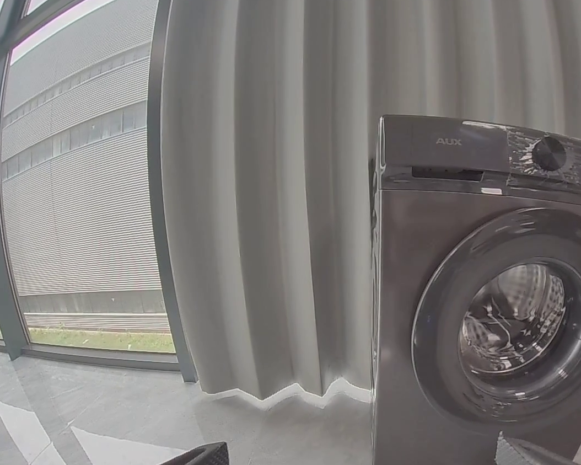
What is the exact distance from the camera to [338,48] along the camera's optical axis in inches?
32.97

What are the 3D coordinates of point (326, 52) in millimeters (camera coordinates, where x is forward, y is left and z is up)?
(844, -86, 562)

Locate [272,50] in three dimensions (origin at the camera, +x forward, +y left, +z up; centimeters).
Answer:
(86.8, 7.6, 57.1)

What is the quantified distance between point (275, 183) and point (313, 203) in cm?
14.7

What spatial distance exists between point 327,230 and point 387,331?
467mm

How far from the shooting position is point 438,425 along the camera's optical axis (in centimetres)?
45.5

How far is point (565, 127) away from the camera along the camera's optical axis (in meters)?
0.70

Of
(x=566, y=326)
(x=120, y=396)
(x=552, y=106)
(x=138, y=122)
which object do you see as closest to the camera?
(x=566, y=326)

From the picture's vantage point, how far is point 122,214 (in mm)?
1328

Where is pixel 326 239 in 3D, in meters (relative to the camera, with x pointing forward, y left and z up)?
(0.902, -0.111, -0.019)

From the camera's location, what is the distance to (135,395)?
1.07m

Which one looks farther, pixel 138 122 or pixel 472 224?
pixel 138 122

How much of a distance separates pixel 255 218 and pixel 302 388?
2.097ft

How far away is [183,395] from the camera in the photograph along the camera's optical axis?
1052mm

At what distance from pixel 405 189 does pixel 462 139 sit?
12.7cm

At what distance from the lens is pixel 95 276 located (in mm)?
1449

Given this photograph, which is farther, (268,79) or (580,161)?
(268,79)

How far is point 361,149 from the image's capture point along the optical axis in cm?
84.0

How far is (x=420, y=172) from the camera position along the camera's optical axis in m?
0.44

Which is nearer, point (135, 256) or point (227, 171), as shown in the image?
point (227, 171)

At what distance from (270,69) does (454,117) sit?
588 millimetres

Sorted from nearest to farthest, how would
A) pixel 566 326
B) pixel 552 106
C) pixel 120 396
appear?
pixel 566 326, pixel 552 106, pixel 120 396

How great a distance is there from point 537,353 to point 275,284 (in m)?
0.79
